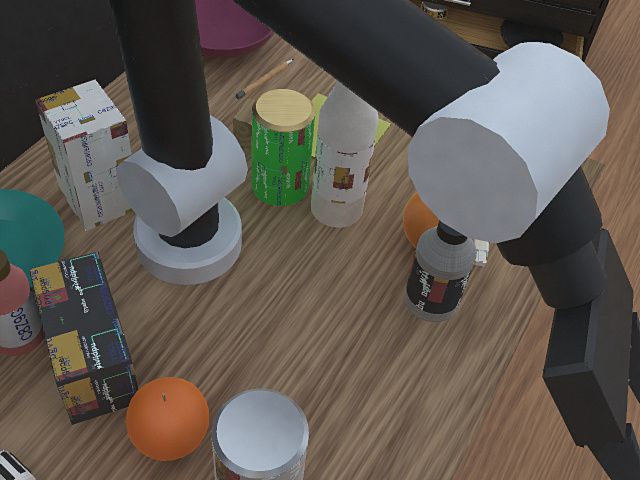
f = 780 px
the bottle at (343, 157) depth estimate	78.6 centimeters.
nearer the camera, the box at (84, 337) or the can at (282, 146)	The box.
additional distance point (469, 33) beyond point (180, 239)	165.0 centimeters.
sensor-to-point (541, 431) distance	169.1 centimeters.
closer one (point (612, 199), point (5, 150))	Point (5, 150).
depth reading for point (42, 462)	67.4 centimeters.
